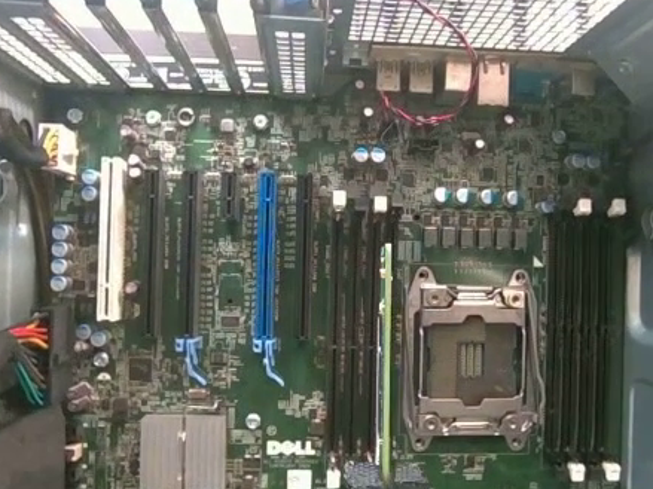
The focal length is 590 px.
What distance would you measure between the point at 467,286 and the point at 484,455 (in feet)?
0.32

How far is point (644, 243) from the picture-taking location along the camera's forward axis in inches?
12.55

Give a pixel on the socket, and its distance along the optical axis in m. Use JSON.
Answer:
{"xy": [467, 355], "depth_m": 0.324}

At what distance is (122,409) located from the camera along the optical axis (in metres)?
0.32

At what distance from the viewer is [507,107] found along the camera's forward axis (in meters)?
0.33

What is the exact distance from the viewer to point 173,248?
1.062 feet

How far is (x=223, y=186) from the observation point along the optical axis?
1.055 ft

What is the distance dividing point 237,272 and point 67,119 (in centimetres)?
12.4

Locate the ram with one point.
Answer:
(388, 345)

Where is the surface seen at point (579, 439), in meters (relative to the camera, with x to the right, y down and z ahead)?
(0.144, 0.111, 0.323)

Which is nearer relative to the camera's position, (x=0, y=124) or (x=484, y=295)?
(x=0, y=124)

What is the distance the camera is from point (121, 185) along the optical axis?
0.32m

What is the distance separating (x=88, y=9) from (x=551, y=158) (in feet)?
0.81

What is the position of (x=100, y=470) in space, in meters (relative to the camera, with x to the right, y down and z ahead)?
(-0.122, 0.123, 0.317)

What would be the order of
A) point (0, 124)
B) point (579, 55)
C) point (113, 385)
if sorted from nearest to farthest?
point (0, 124), point (579, 55), point (113, 385)

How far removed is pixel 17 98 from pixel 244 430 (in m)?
0.21

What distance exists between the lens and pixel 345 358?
12.66 inches

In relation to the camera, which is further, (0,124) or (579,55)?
(579,55)

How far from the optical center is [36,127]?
31.9 cm
